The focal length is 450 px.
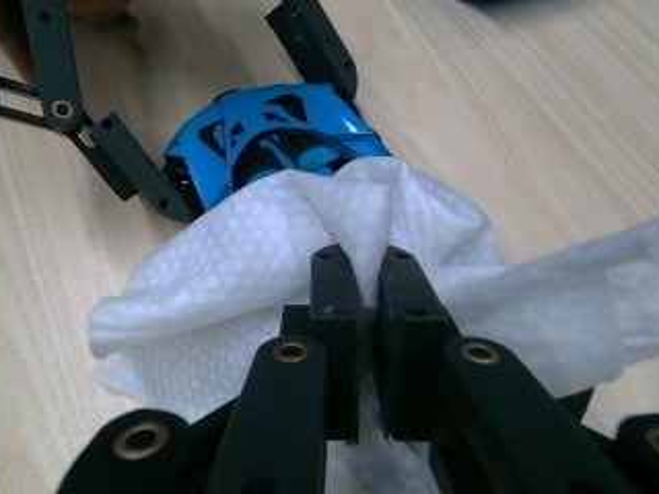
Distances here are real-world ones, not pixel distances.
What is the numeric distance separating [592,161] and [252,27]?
158mm

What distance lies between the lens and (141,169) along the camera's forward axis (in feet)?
0.427

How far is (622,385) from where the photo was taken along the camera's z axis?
0.139 metres

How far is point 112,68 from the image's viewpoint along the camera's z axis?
0.189m

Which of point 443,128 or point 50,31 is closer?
point 50,31

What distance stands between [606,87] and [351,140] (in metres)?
0.129

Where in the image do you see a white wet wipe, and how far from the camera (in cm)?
[250,278], 9.3 cm

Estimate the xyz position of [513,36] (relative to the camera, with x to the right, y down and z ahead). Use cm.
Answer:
(8.7, -10.0, 21.3)

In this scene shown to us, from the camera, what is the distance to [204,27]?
204 mm

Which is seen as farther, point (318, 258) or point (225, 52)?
point (225, 52)

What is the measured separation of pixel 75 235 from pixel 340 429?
0.408 feet

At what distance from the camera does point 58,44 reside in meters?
0.115

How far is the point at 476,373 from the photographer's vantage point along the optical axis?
0.063 metres

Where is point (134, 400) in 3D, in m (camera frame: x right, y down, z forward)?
(-0.050, 0.039, 0.112)

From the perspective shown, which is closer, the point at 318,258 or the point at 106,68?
the point at 318,258

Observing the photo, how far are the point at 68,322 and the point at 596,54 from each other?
0.245 meters

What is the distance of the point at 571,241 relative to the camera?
162mm

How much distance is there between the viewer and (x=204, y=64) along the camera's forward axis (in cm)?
19.3
